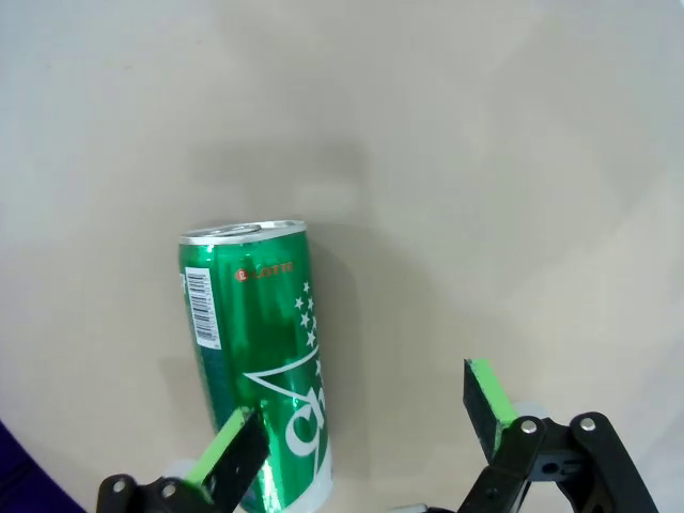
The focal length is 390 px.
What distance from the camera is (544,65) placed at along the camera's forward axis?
163 mm

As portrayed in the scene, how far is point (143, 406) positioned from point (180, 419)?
0.89 inches

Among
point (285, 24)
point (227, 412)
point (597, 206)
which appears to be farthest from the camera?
point (597, 206)

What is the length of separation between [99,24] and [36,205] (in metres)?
0.105

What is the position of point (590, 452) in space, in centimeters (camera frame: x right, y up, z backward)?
(6.2, -4.8, -7.5)

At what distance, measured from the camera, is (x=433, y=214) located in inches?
6.89

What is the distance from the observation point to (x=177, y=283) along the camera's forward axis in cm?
17.6

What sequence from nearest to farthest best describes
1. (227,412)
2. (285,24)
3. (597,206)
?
(227,412) < (285,24) < (597,206)

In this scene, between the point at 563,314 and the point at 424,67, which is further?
the point at 563,314

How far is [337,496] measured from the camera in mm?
202

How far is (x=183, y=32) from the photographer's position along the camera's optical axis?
0.154 m

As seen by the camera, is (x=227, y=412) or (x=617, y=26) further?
(x=617, y=26)

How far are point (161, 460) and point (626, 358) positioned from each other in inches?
11.64

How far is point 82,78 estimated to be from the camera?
154mm

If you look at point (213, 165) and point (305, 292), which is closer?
point (305, 292)

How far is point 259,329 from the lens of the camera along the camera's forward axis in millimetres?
130

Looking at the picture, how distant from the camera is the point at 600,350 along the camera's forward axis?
0.634 feet

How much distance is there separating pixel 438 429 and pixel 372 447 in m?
0.038

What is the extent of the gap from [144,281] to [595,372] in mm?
260

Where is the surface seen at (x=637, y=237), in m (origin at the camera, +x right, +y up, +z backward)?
(0.174, 0.015, -0.182)

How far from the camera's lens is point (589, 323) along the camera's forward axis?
0.189 metres

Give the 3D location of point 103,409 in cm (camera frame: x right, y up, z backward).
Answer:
(-14.2, -8.7, -18.7)

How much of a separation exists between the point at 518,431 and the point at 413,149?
0.126 meters
